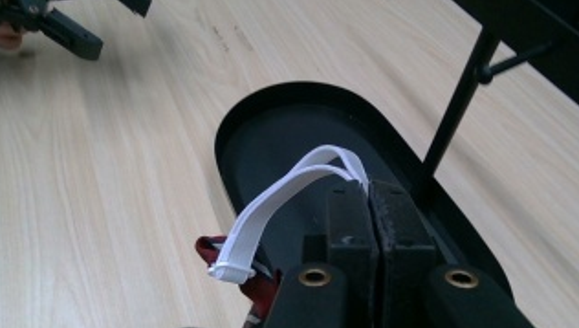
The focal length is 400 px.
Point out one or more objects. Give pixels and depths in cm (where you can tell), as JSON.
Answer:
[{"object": "strap", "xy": [273, 207]}, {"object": "red bow", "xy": [261, 294]}, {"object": "thin post", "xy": [457, 103], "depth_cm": 24.0}, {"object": "tray", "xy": [231, 136], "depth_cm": 37.2}]

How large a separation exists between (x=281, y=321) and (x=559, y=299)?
0.31 meters

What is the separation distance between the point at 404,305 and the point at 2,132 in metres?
0.41

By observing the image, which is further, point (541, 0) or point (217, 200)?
point (541, 0)

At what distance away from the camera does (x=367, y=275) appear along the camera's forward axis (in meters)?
0.07

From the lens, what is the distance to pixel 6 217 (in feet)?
1.04

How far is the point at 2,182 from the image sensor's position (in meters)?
0.34

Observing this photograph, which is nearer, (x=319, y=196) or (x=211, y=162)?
(x=319, y=196)

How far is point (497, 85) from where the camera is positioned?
441mm

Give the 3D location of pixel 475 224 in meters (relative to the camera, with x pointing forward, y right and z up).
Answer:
(0.322, 0.157, -0.051)

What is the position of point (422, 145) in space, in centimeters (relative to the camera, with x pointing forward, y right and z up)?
(37.6, 12.8, 1.8)

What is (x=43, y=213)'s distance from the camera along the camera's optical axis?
0.32 meters

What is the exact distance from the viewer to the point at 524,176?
1.168ft

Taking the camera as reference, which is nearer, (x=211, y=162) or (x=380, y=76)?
(x=211, y=162)

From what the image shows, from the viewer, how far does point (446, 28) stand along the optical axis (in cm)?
50.8

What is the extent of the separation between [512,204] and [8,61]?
0.51 meters

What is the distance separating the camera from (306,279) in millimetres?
71

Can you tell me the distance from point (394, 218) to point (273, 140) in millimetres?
292
